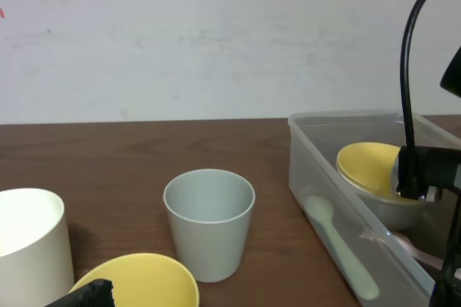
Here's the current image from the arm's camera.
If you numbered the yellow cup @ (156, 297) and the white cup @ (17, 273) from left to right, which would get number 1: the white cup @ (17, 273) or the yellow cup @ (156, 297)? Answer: the white cup
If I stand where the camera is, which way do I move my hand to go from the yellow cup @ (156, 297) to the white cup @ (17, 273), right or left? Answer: left
